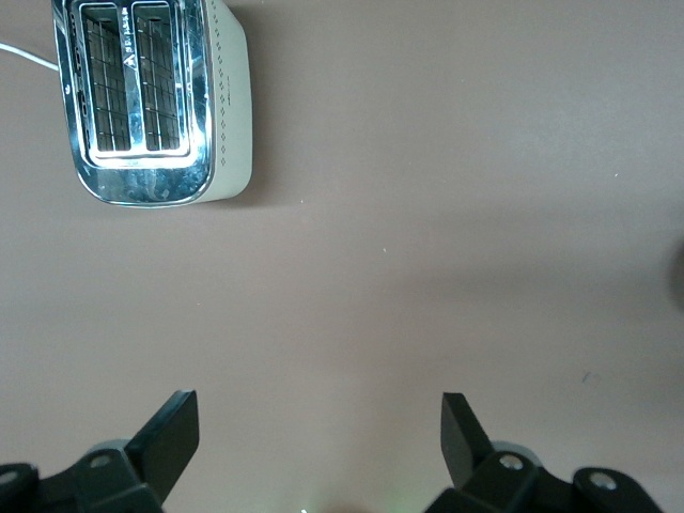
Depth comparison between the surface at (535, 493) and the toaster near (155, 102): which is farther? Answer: toaster near (155, 102)
